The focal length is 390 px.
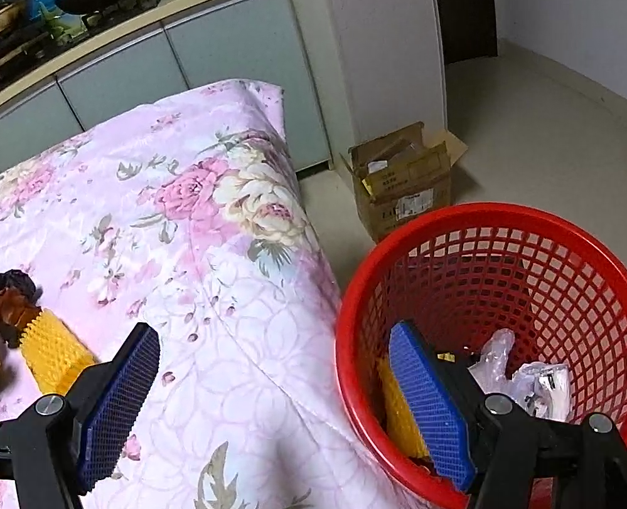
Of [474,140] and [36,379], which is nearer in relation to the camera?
[36,379]

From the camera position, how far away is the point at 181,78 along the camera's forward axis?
101.3cm

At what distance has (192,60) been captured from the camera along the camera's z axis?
99.0 cm

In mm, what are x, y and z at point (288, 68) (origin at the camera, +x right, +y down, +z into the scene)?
(-70, -584, 1110)

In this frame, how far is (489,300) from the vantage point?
298 mm

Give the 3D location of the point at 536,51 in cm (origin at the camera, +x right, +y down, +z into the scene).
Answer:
(129.3, -109.9, 168.4)

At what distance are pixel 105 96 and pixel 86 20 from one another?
39.2 centimetres

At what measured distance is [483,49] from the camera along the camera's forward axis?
191.0 cm

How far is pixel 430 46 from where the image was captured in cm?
91.9

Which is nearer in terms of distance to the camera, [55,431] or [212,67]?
[55,431]

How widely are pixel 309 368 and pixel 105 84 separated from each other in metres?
1.11

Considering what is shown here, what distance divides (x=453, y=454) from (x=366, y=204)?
1.01 meters

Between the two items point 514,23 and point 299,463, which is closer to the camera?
point 299,463

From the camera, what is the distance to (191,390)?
0.616ft

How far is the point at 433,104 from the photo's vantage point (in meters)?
1.05

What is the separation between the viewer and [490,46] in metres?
1.91

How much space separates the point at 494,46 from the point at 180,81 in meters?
1.91

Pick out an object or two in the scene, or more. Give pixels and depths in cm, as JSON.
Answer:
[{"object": "red basket", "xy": [592, 246], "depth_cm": 21.7}]
